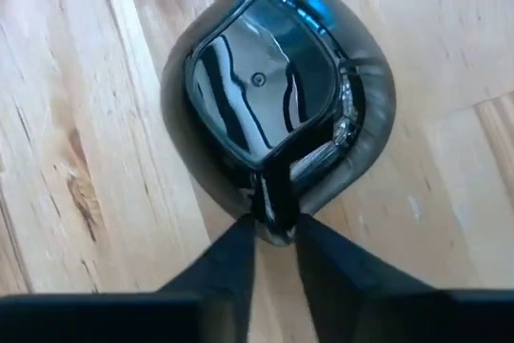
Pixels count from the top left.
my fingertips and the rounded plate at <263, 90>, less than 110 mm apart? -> Yep
